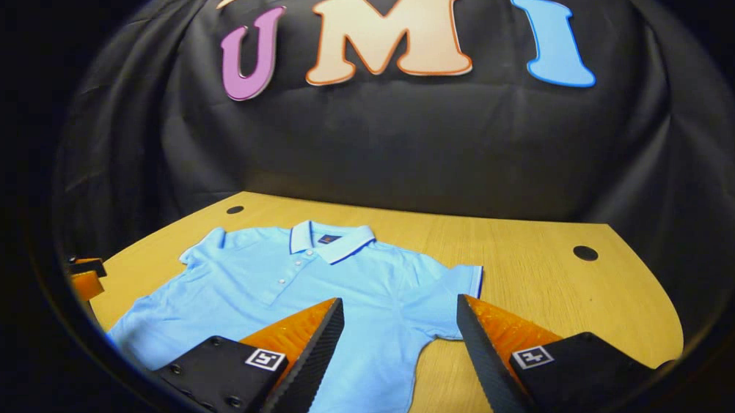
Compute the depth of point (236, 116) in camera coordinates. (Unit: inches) Roughly 22.6 inches.
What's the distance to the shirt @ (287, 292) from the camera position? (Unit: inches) 11.7 inches from the camera.
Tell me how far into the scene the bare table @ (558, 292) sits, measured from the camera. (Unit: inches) 9.3 inches.
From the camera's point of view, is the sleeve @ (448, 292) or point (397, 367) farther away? The sleeve @ (448, 292) is further away.
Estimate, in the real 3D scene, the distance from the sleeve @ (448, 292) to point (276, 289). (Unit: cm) Just about 23.9 centimetres.
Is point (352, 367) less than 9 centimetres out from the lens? No
